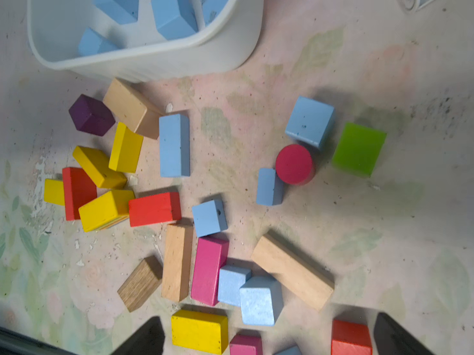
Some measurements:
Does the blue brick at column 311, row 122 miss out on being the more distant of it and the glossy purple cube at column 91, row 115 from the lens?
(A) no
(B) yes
(B)
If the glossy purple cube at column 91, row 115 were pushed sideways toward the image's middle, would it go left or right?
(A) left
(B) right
(B)
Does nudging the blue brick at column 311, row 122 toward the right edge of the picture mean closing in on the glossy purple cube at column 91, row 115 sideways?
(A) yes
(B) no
(B)
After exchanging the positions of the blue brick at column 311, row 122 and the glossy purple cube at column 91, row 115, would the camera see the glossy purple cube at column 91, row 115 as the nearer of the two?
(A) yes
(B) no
(A)
